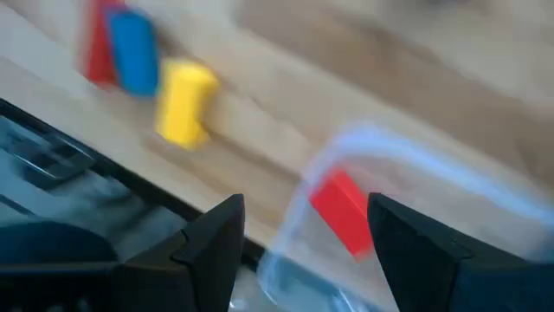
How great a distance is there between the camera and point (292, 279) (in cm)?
30.0

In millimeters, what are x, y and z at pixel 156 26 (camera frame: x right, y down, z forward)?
(-107, -111, 237)

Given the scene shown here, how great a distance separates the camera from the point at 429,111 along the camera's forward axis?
0.679 feet

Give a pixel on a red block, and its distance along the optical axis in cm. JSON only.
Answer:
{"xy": [341, 208], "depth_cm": 21.4}

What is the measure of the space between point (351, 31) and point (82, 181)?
0.299 metres

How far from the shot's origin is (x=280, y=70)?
22.4 centimetres

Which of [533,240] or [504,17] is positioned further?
[533,240]

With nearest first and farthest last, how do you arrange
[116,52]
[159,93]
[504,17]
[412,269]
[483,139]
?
[412,269]
[504,17]
[483,139]
[116,52]
[159,93]

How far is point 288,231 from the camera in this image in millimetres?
279

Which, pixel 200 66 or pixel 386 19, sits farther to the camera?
pixel 200 66

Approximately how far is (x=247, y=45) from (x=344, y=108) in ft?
0.303

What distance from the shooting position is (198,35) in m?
0.231

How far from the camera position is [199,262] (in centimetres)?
6.3

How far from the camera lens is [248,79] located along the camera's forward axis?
23.4cm

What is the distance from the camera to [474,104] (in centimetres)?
19.7

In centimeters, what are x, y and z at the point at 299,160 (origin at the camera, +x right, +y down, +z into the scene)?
(1.5, 0.3, 24.9)

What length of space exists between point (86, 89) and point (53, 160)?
0.078 meters

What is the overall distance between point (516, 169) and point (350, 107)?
0.130m
